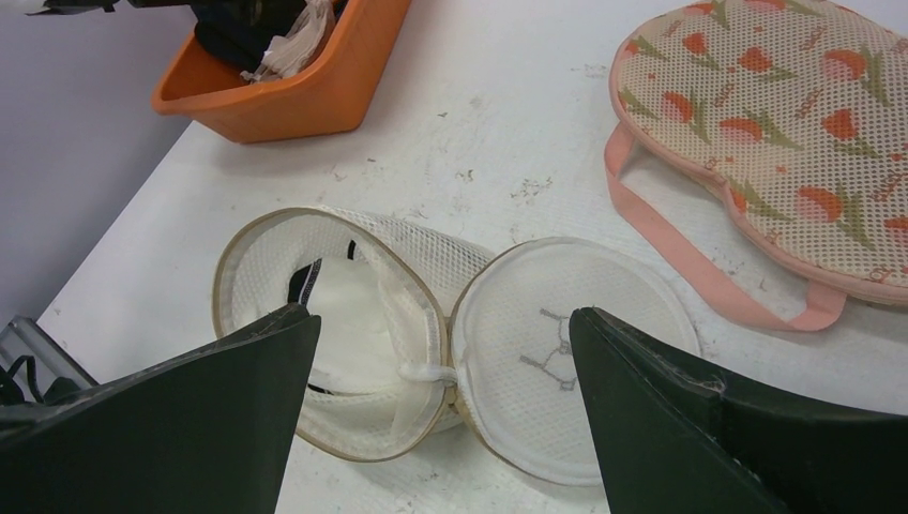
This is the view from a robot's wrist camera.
**A vertical line starts at the photo's centre and slides sideways. To reach a side edge without ever crossing the laundry bag seen at (758,85), which way should it slide, right or left?**
left

**For the quickest grab of the pink strap seen at (720,291), should the gripper parked at the right or left edge of the picture be used?**
right

**Which gripper side, right or left, should face away from the pink strap seen at (720,291) for a sideways push, as the camera sees it?**
left

